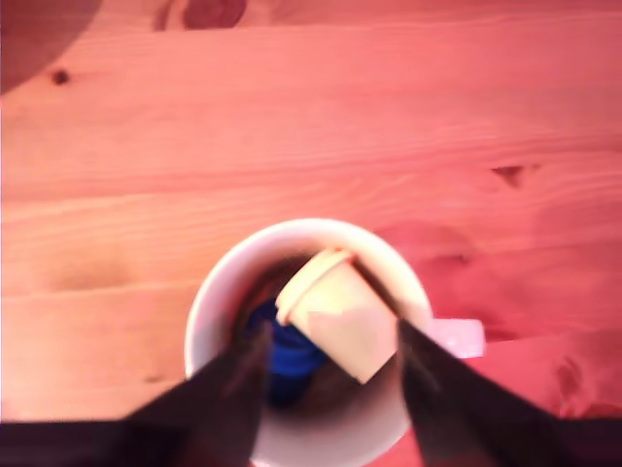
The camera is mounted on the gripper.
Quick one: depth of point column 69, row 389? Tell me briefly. Close to 210 millimeters.
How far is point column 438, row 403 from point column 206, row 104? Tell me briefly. It comes to 199 millimeters.
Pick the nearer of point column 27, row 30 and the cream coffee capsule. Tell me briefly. Looks like the cream coffee capsule.
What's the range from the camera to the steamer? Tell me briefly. I can't see the steamer here.
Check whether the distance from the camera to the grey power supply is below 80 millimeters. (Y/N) This image doesn't seem to have a grey power supply in it.
